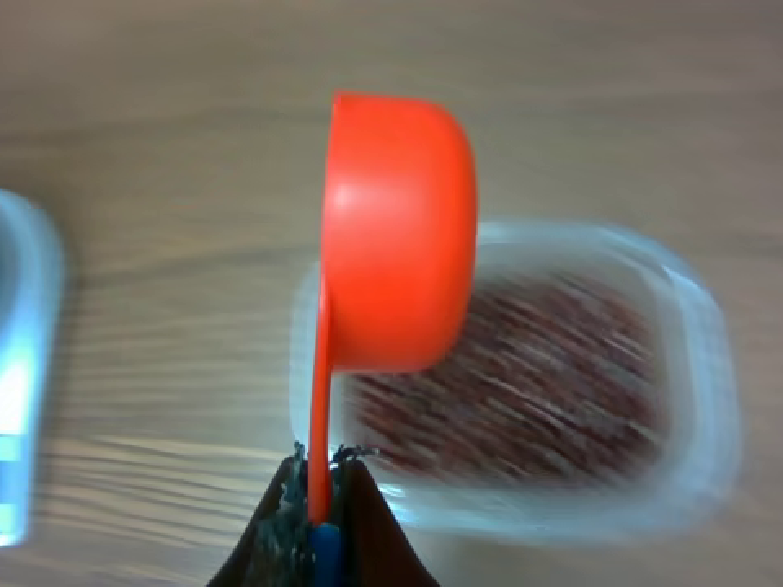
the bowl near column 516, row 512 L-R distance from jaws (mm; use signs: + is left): -87
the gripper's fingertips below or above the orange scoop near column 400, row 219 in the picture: below
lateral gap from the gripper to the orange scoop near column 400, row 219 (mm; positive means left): -12
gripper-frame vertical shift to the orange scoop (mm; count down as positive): -43
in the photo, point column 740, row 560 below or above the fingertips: below
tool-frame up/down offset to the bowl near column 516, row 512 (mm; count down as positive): +134
